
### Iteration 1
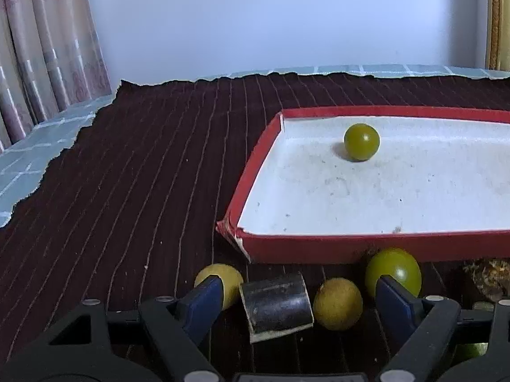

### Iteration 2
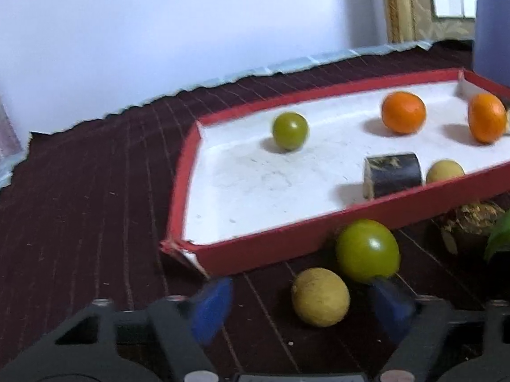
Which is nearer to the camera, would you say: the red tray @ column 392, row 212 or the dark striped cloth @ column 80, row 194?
The red tray
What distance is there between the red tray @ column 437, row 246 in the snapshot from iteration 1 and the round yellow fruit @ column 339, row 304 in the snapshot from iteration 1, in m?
Around 0.07m
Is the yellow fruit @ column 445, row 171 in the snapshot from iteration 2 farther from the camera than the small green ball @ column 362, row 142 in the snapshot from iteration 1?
No
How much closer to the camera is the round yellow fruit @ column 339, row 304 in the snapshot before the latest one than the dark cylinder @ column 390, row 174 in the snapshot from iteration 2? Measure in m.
0.03m
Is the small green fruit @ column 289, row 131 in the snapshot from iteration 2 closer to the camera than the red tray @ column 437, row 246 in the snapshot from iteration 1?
No
